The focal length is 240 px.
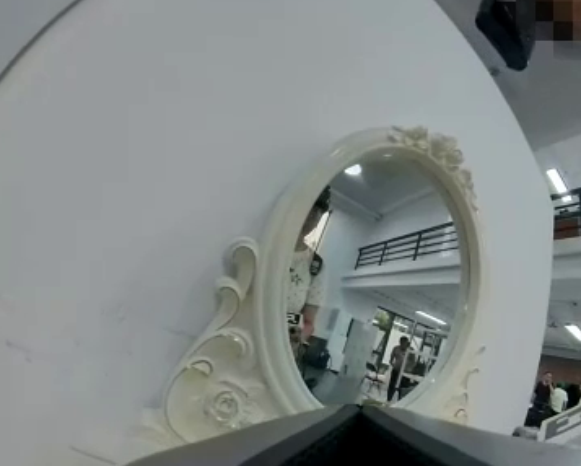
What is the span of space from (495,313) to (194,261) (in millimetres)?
760

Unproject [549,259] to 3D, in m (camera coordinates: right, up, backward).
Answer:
(1.141, -0.058, -0.715)

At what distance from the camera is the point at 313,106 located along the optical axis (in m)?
0.50

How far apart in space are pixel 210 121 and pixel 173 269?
0.26 m

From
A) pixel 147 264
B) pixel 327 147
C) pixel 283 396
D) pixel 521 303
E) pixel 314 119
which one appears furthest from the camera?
pixel 521 303

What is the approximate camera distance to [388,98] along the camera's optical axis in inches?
22.03

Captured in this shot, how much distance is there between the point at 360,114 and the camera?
524 mm

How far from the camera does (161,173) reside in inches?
16.24

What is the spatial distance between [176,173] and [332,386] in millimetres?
449

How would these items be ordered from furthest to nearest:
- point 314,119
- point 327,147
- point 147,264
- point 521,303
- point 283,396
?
point 521,303 → point 314,119 → point 327,147 → point 147,264 → point 283,396

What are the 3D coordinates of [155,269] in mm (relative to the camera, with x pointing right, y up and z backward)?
(-211, -49, -380)

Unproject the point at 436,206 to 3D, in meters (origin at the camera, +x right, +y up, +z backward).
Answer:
(0.346, 0.079, -0.531)

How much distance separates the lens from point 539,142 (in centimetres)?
300.5

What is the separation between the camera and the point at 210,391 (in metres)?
0.31

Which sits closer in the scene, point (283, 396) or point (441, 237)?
point (283, 396)

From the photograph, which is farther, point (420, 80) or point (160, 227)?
point (420, 80)

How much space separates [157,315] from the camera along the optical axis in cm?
36.5

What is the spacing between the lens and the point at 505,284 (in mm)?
550

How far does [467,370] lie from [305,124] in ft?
2.15

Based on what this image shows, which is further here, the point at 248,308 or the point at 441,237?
the point at 441,237

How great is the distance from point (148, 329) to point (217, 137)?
1.081ft

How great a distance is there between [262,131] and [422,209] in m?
0.38

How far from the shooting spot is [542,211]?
762 mm
